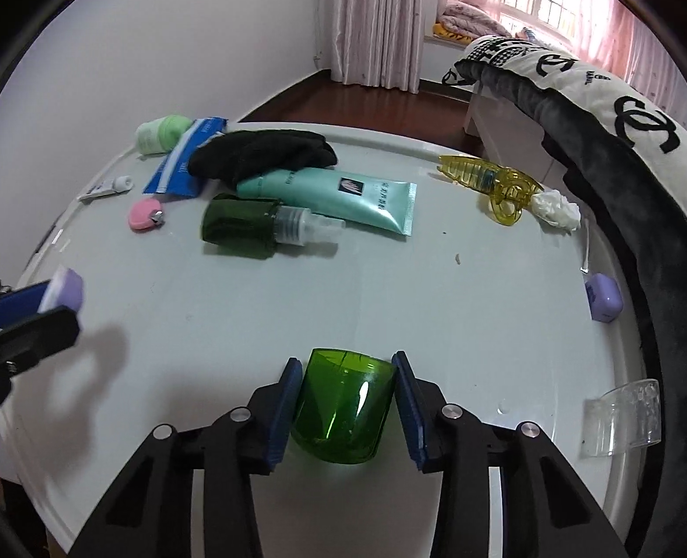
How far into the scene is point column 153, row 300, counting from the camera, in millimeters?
140
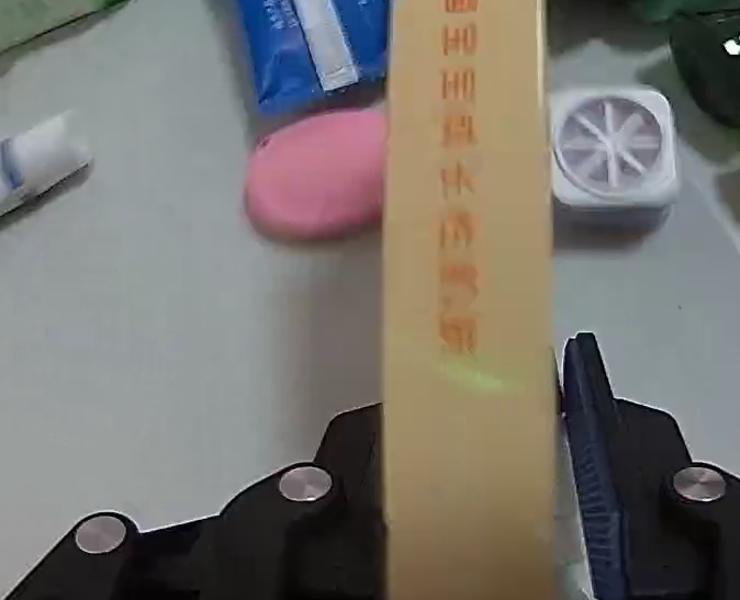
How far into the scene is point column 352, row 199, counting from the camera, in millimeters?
156
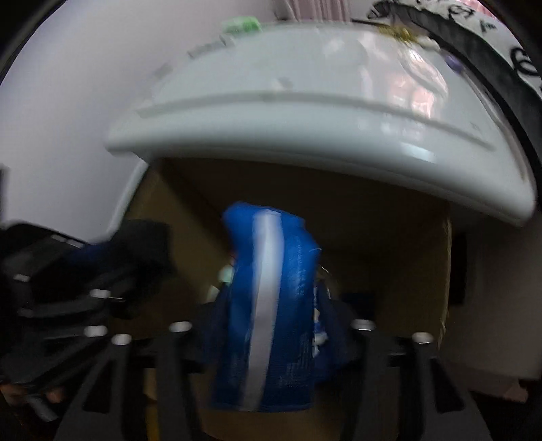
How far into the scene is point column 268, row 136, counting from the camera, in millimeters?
166
